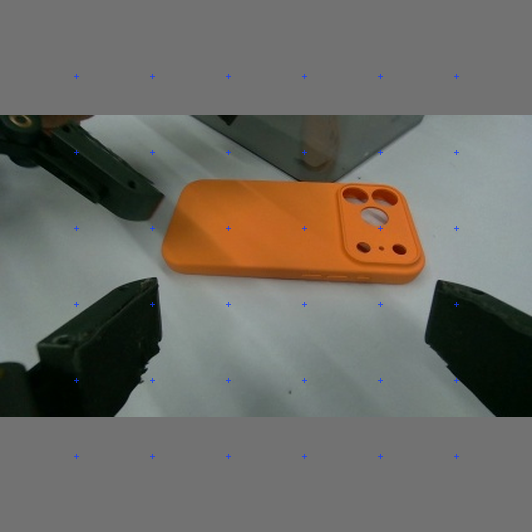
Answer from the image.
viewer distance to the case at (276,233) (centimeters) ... 16
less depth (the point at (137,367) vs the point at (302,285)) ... point at (137,367)
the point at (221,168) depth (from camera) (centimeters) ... 22
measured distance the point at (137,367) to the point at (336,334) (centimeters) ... 10
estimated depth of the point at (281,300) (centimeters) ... 15
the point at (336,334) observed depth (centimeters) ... 14
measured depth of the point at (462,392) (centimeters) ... 12
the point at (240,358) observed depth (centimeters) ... 13
